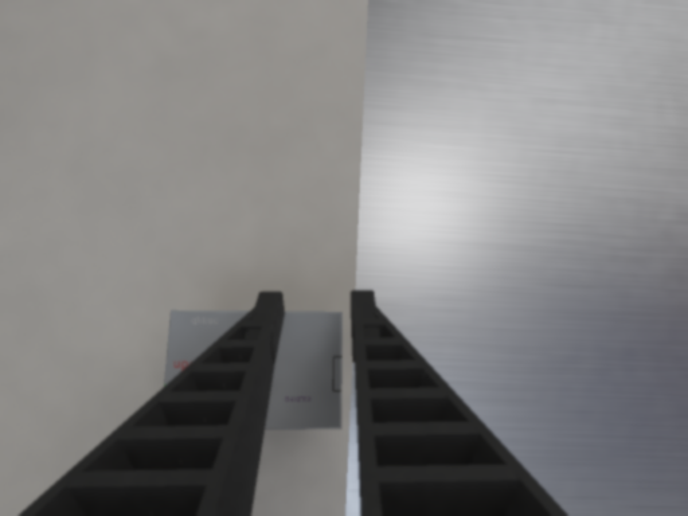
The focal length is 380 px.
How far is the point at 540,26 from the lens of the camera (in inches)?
10.00

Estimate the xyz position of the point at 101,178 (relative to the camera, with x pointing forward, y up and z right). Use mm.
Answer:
(214, 45, -137)

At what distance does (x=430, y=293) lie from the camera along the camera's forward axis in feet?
0.70

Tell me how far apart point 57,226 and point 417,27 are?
248 mm

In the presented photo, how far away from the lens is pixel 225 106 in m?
0.23

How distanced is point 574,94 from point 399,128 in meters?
0.12

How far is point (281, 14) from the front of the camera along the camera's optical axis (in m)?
0.24

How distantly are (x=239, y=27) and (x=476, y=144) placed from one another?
0.17 m

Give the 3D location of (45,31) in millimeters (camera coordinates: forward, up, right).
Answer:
(229, 137, -181)

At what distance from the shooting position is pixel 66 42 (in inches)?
8.98

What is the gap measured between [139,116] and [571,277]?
27.1 cm

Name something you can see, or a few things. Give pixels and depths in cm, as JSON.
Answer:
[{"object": "box", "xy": [296, 370], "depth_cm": 14.3}]

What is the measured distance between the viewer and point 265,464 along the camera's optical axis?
192 mm

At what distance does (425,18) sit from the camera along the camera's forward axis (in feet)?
0.82

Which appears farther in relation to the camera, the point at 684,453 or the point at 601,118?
the point at 601,118

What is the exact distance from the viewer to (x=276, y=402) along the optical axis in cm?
14.0

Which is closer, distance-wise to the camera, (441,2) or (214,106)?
(214,106)

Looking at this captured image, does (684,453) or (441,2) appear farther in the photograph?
(441,2)
